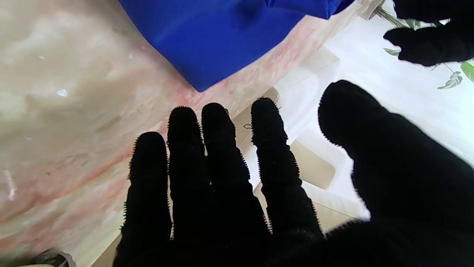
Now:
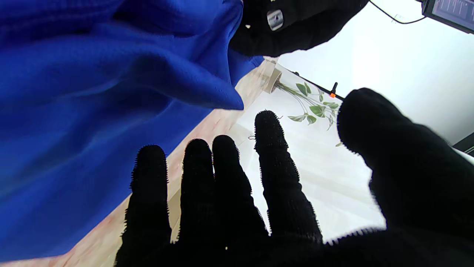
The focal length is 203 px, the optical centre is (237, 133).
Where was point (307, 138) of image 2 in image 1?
[403, 74]
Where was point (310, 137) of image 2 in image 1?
[407, 74]
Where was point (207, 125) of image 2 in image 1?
[302, 31]
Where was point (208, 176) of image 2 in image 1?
on the gripper
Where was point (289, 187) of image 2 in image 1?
on the gripper
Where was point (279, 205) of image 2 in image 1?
on the gripper
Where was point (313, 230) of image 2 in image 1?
on the gripper
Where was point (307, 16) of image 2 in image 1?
out of view
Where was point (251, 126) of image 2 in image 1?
[339, 53]
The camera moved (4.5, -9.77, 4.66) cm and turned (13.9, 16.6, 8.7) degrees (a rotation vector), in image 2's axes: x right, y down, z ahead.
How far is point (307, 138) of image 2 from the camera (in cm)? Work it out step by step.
In image 1: (403, 74)
Lens distortion: small
Corrected for the turn = (403, 74) rotated by (-13.9, -16.6, -8.7) degrees = (312, 114)
Disparity in y = 114 - 138 = -24 px
Pixels from centre = 114 - 133 = -19 px
Depth = (focal length × move down - pixels from centre × move ahead) / disparity = (203 × (-9.77) - (-19) × 4.66) / (-24) = (-1983.31 - (-88.54)) / (-24) = -1894.77 / (-24) = 78.9 cm
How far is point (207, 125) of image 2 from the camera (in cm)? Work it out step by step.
In image 1: (302, 31)
Lens distortion: small
Corrected for the turn = (302, 31) rotated by (-13.9, -16.6, -8.7) degrees = (228, 86)
Disparity in y = 86 - 125 = -39 px
Pixels from centre = 86 - 133 = -47 px
Depth = (focal length × move down - pixels from centre × move ahead) / disparity = (203 × (-9.77) - (-47) × 4.66) / (-39) = (-1983.31 - (-219.02)) / (-39) = -1764.29 / (-39) = 45.2 cm
